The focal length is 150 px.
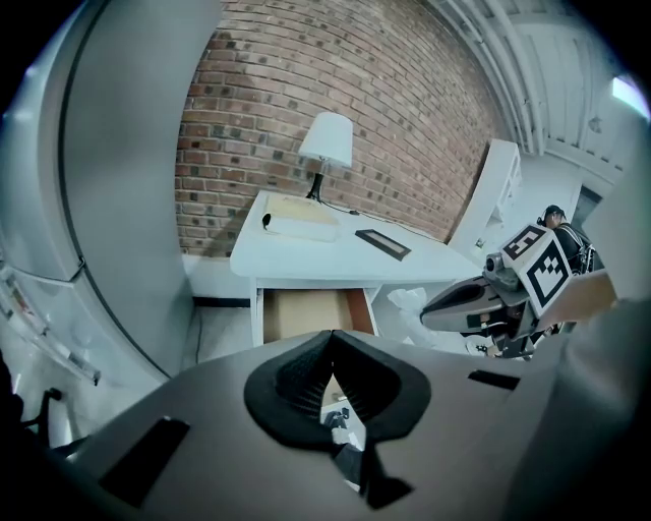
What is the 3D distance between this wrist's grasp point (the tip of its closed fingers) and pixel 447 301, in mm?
170

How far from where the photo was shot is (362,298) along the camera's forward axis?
44.2 cm

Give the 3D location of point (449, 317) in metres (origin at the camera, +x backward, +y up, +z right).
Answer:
(-0.152, -0.071, 0.148)

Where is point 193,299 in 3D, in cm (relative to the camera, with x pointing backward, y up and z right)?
(-76.5, -24.8, -83.6)

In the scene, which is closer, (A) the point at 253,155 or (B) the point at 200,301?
(A) the point at 253,155

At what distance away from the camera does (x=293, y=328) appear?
39.6cm

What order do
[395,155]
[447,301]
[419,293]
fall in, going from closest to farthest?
[447,301]
[419,293]
[395,155]

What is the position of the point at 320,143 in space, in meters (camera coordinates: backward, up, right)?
(-0.458, 0.403, -0.024)

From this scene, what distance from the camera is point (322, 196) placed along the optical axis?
2.525 ft

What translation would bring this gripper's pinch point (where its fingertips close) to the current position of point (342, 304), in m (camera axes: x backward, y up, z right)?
(-0.387, -0.095, 0.040)

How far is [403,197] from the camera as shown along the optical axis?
94.8 centimetres

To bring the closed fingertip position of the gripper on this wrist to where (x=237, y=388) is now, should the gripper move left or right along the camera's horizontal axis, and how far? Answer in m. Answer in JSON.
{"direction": "left", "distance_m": 0.041}

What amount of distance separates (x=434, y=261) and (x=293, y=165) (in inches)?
28.26

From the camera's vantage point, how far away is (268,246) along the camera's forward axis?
0.25m

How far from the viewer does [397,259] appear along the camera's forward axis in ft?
1.24

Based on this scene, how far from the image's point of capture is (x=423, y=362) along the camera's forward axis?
0.06m

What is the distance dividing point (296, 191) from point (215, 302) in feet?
2.72

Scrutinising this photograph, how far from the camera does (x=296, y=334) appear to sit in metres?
0.39

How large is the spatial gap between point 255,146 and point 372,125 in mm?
586

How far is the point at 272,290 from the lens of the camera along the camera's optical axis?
430mm

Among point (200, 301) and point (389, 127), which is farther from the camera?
point (200, 301)

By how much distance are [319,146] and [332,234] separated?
14.35 inches

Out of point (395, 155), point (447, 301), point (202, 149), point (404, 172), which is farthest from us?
point (404, 172)

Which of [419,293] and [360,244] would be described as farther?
[360,244]

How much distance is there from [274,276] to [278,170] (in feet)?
2.03

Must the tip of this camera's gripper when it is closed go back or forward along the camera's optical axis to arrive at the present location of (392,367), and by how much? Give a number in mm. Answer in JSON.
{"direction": "back", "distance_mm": 55}

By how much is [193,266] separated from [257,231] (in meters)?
0.72
